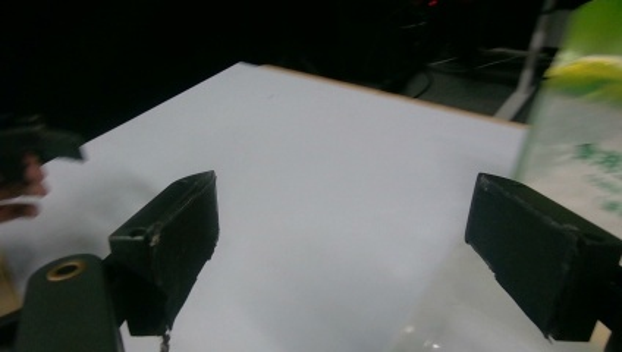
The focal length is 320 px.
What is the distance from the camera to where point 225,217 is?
0.36 metres

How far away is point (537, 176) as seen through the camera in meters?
0.22

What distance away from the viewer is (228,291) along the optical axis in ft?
0.95

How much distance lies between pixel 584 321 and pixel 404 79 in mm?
1981

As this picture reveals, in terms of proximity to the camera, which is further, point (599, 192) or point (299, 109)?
point (299, 109)

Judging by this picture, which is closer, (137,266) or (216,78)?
(137,266)

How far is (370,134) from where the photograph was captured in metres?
0.44

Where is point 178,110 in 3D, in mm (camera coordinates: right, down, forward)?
(-242, -119, 583)

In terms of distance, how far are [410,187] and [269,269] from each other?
0.571ft

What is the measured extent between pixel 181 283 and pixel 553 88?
0.23 m

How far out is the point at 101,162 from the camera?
0.49m

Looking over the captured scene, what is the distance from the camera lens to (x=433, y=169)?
366mm

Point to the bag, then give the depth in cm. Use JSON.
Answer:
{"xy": [580, 147], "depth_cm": 18.9}

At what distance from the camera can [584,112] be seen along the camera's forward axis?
0.18 metres

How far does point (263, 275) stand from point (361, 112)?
0.29 meters

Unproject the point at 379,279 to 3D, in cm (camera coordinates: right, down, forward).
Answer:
(5.9, 9.0, 27.5)

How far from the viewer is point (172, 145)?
493 millimetres

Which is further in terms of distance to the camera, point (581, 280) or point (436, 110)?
point (436, 110)
